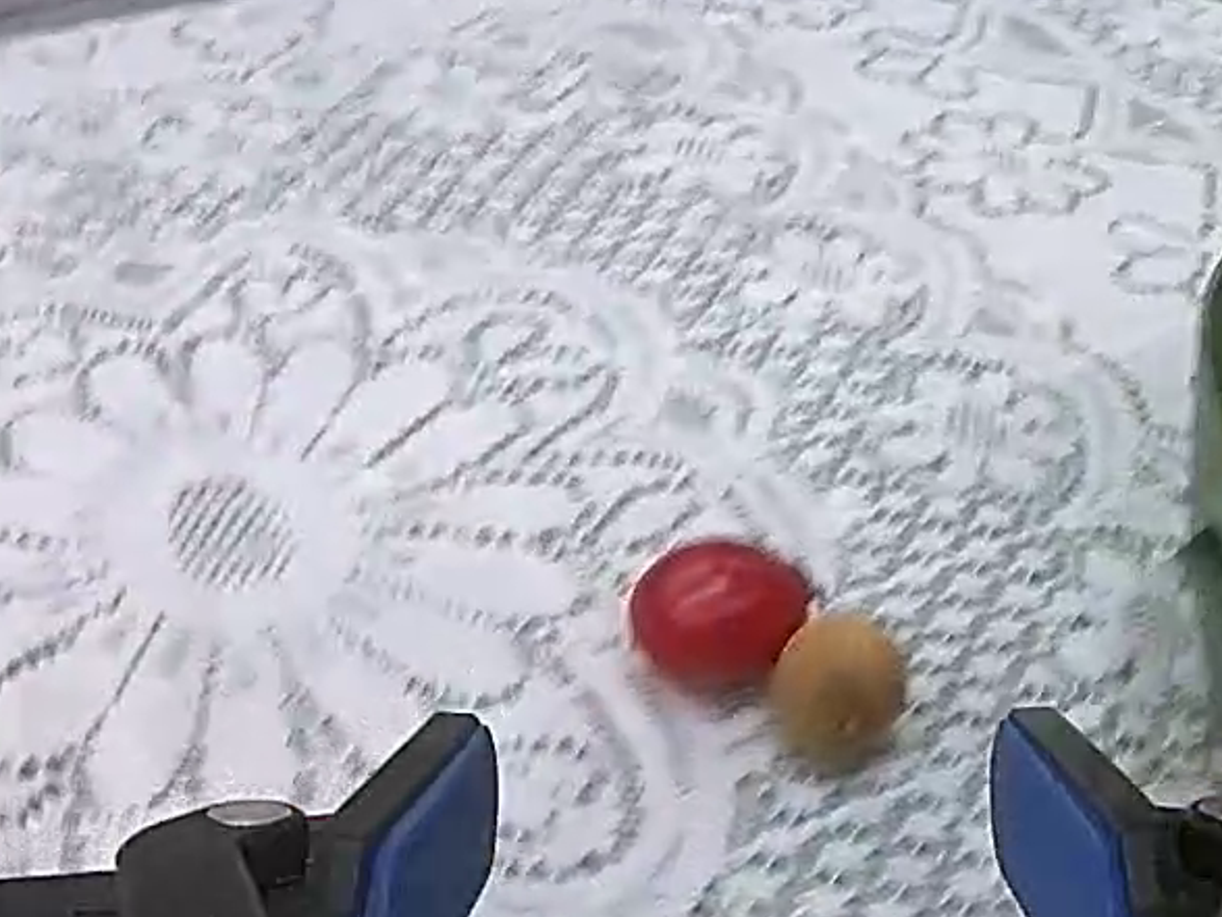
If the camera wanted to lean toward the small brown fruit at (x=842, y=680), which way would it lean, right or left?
right
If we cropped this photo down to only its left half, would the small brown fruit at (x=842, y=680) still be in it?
no
